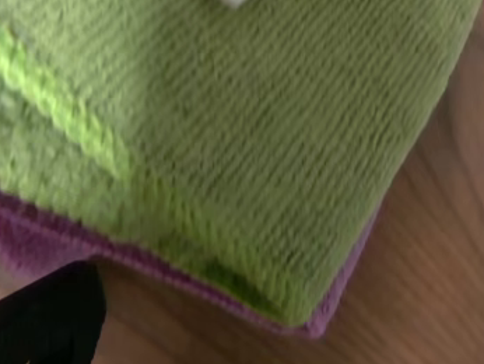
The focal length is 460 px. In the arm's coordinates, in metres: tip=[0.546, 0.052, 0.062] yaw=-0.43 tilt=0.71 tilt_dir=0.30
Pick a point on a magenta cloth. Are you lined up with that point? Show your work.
Magenta cloth: at (34, 238)
Going straight down, the gripper lands at: (194, 223)
Error right in the picture ≈ -0.047 m
Error up in the picture ≈ 0.005 m (measured parallel to the ground, though from here the point appears below the landing spot)
Picture right, in the arm's axes = (cos(yaw), sin(yaw)) = (cos(-0.43), sin(-0.43)) = (0.909, -0.417)
Picture up, in the arm's axes = (-sin(yaw), cos(yaw)) = (0.417, 0.909)
Move = error right · picture right + error up · picture up = -0.047 · (0.909, -0.417) + 0.005 · (0.417, 0.909) = (-0.041, 0.024) m
Target = tip + move = (0.546, 0.052) + (-0.041, 0.024) = (0.505, 0.076) m
Length of the move = √((-0.041)² + 0.024²) = 0.048 m
Lined up (within 0.02 m)? 0.048 ≥ 0.02, so no
